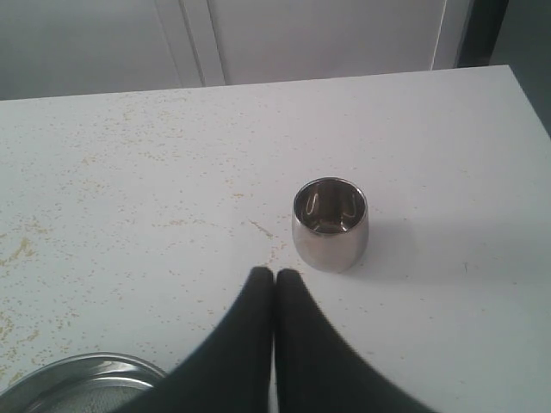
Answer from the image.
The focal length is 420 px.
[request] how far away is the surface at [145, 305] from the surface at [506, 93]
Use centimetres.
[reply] 53.7
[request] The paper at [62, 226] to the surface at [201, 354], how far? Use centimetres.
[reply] Not visible.
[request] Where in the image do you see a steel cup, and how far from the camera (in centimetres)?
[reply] [331, 224], 47.0 centimeters
